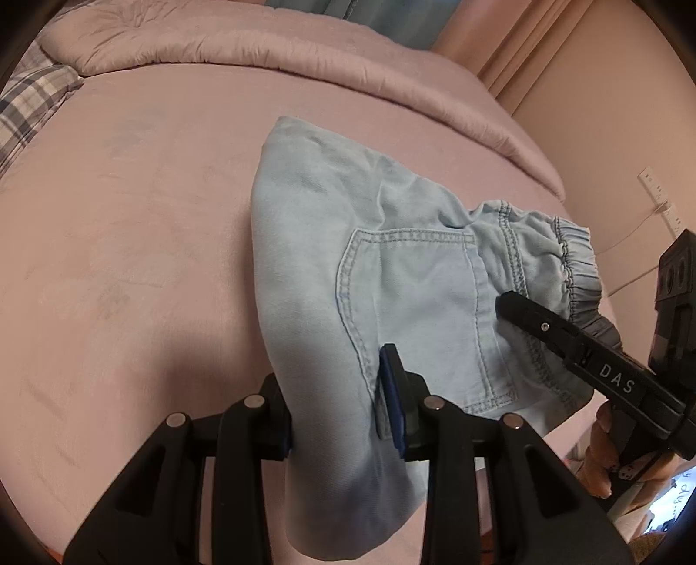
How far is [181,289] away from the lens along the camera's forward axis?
0.146 metres

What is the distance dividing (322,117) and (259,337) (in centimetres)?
30.3

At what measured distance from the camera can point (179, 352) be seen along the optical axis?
0.128m

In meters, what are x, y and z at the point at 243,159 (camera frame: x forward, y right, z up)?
(0.220, -0.099, 0.119)

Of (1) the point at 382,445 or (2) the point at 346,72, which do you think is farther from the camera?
(2) the point at 346,72

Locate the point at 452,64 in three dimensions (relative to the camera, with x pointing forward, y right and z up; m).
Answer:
(0.849, 0.473, 1.011)

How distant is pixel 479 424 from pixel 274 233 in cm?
10.8

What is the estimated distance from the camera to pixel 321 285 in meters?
0.110

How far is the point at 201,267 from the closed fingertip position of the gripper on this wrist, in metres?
0.111

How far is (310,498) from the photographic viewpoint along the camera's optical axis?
0.074m

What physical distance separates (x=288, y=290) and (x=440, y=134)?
1.630 ft

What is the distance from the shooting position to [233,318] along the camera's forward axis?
15.1 cm

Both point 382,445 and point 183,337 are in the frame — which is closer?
point 382,445

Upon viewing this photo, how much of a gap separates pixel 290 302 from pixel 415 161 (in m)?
0.319

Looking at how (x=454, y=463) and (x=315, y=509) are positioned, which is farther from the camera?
(x=315, y=509)

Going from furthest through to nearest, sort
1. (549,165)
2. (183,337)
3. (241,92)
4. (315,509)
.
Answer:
(549,165) > (241,92) > (183,337) > (315,509)

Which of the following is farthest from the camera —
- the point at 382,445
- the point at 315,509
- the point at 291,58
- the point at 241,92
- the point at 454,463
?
the point at 291,58

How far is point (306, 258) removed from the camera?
0.112m

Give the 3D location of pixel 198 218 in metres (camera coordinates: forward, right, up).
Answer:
(0.173, -0.112, 0.050)

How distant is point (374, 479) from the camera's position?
0.273ft

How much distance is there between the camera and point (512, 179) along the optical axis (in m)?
0.503

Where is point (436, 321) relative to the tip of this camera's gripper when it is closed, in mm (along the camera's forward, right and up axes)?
(34, 56, 12)

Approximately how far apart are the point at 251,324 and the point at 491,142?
26.22 inches

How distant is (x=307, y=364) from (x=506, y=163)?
71.5 cm

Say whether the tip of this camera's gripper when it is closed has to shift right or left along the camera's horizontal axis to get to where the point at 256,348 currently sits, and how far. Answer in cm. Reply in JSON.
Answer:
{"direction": "left", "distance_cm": 5.4}

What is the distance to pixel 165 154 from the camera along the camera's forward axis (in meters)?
0.189

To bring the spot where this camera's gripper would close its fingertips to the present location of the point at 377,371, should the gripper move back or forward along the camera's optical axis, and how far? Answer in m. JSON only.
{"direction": "back", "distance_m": 0.025}
